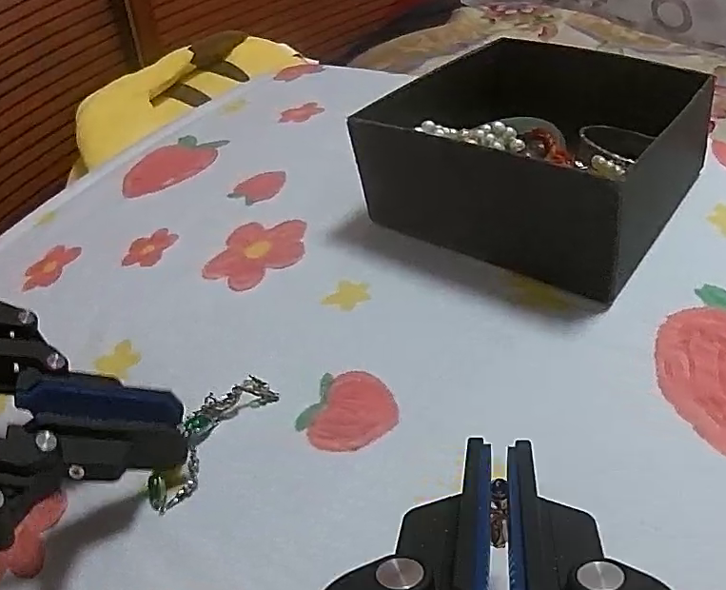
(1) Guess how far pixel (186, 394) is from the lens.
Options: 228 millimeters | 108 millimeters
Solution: 228 millimeters
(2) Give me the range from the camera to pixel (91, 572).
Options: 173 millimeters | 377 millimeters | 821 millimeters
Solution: 173 millimeters
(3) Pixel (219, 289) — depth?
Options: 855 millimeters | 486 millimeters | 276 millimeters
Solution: 276 millimeters
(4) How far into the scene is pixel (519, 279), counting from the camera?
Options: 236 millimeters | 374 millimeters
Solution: 236 millimeters
